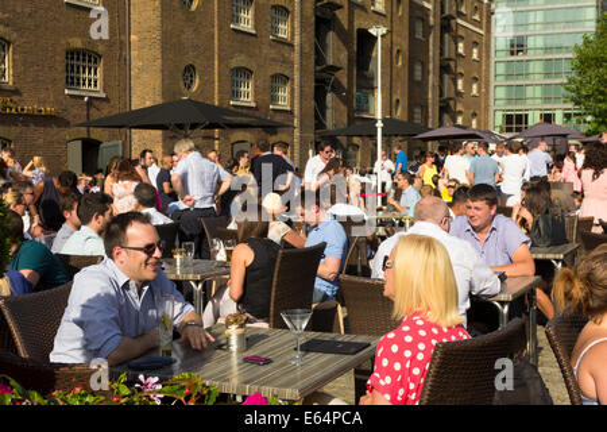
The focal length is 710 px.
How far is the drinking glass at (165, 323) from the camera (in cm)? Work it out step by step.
Endpoints: (166, 297), (166, 357)
Physical size ≈ 29.8 cm
Size in the image = 357 − 297 = 60 px
Depth = focal length × physical size ÷ size in the image = 710 × 29.8 ÷ 60 = 352.6 cm
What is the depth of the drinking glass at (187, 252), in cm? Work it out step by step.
Endpoints: (187, 241), (189, 264)
Physical size ≈ 23.4 cm
Size in the image = √((189 − 187)² + (264 − 241)²) = 23 px
Depth = focal length × physical size ÷ size in the image = 710 × 23.4 ÷ 23 = 722.3 cm
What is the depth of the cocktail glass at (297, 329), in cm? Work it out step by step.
Endpoints: (296, 309), (296, 364)
Physical size ≈ 28.7 cm
Size in the image = 364 − 309 = 55 px
Depth = focal length × physical size ÷ size in the image = 710 × 28.7 ÷ 55 = 370.5 cm
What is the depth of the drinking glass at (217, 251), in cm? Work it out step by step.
Endpoints: (215, 238), (219, 261)
Physical size ≈ 24.3 cm
Size in the image = √((219 − 215)² + (261 − 238)²) = 23 px
Depth = focal length × physical size ÷ size in the image = 710 × 24.3 ÷ 23 = 750.1 cm
